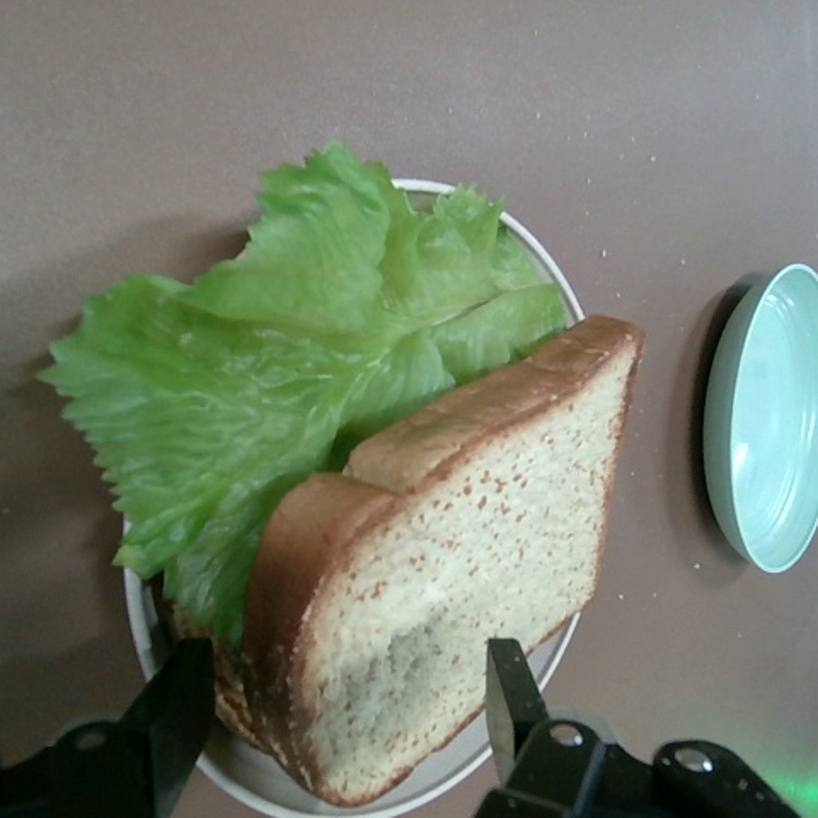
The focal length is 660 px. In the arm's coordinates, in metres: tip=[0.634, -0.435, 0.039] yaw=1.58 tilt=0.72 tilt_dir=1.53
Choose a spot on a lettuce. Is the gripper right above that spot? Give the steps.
Lettuce: pixel (236, 382)
Going straight down, the gripper lands at: (349, 665)
Offset right in the image ≈ -0.024 m
Offset up in the image ≈ 0.072 m
Image right, in the arm's axes = (cos(yaw), sin(yaw)) = (cos(1.58), sin(1.58)) = (-0.009, 1.000)
Image up, in the arm's axes = (-sin(yaw), cos(yaw)) = (-1.000, -0.009)
Move = offset right × image right + offset up × image up = -0.024 × (-0.009, 1.000) + 0.072 × (-1.000, -0.009) = (-0.072, -0.025) m
Target = tip + move = (0.634, -0.435) + (-0.072, -0.025) = (0.562, -0.460) m
Length of the move = √((-0.072)² + (-0.025)²) = 0.076 m
Lined up (within 0.02 m)? 0.076 ≥ 0.02, so no
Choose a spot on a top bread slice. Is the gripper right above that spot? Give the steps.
Top bread slice: pixel (455, 537)
Going straight down, the gripper lands at: (349, 665)
Offset right in the image ≈ 0.022 m
Offset up in the image ≈ 0.032 m
Image right, in the arm's axes = (cos(yaw), sin(yaw)) = (cos(1.58), sin(1.58)) = (-0.009, 1.000)
Image up, in the arm's axes = (-sin(yaw), cos(yaw)) = (-1.000, -0.009)
Move = offset right × image right + offset up × image up = 0.022 × (-0.009, 1.000) + 0.032 × (-1.000, -0.009) = (-0.032, 0.022) m
Target = tip + move = (0.634, -0.435) + (-0.032, 0.022) = (0.602, -0.413) m
Length of the move = √((-0.032)² + 0.022²) = 0.039 m
Lined up (within 0.02 m)? 0.039 ≥ 0.02, so no
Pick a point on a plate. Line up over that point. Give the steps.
Plate: pixel (772, 404)
Going straight down, the gripper lands at: (349, 665)
Offset right in the image ≈ 0.401 m
Offset up in the image ≈ 0.029 m
Image right, in the arm's axes = (cos(yaw), sin(yaw)) = (cos(1.58), sin(1.58)) = (-0.009, 1.000)
Image up, in the arm's axes = (-sin(yaw), cos(yaw)) = (-1.000, -0.009)
Move = offset right × image right + offset up × image up = 0.401 × (-0.009, 1.000) + 0.029 × (-1.000, -0.009) = (-0.033, 0.401) m
Target = tip + move = (0.634, -0.435) + (-0.033, 0.401) = (0.601, -0.034) m
Length of the move = √((-0.033)² + 0.401²) = 0.402 m
Already lined up (within 0.02 m)? 0.402 ≥ 0.02, so no
